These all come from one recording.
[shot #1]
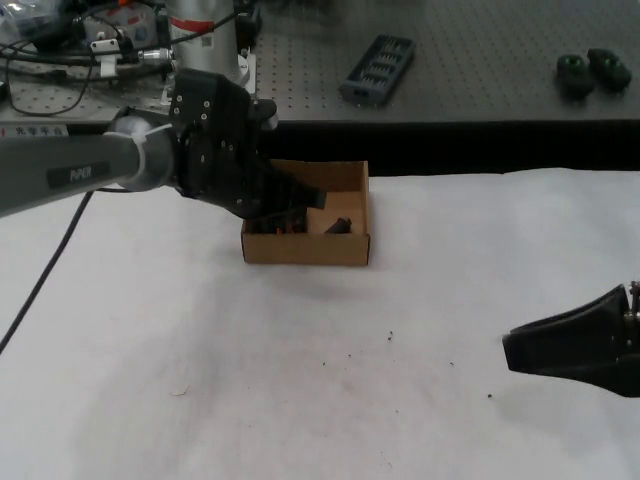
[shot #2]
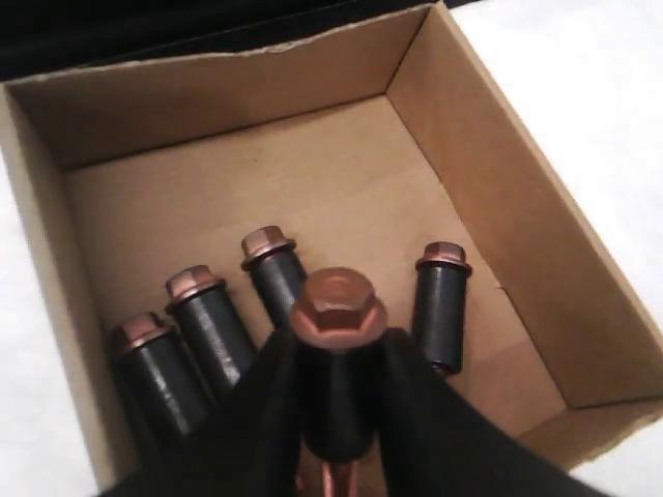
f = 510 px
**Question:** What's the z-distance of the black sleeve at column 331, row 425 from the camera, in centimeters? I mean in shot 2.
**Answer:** 10.5 cm

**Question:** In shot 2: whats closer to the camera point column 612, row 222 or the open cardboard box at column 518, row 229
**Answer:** The open cardboard box at column 518, row 229

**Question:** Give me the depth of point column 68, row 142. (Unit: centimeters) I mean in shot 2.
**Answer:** 17.9 cm

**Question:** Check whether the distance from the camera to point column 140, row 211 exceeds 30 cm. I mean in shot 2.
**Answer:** No

